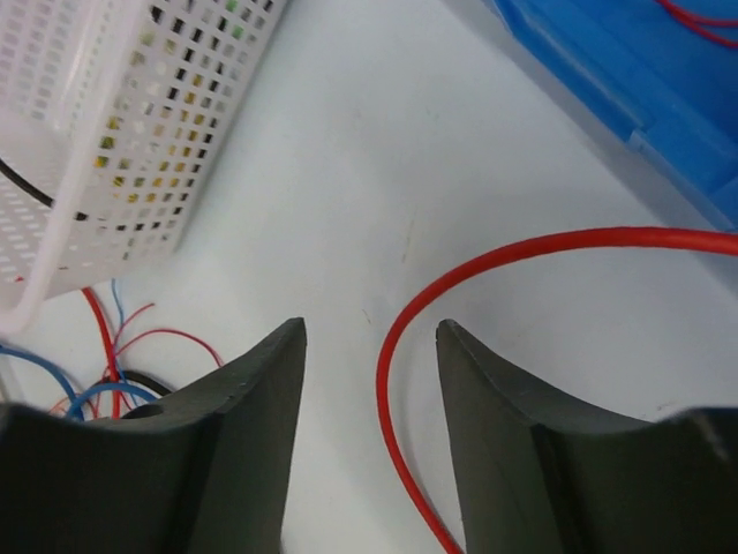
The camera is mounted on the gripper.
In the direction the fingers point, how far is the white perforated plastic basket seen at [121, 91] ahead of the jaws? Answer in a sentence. I'd say 4.1 inches.
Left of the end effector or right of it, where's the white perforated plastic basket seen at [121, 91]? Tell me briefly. From what I can see, left.
